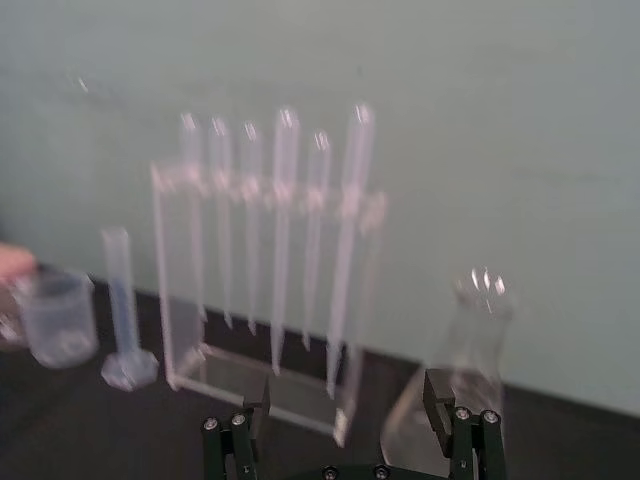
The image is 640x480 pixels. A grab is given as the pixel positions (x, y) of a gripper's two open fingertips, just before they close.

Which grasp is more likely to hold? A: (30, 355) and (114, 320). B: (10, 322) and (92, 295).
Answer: B

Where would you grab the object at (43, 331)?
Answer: [[7, 328], [107, 304]]

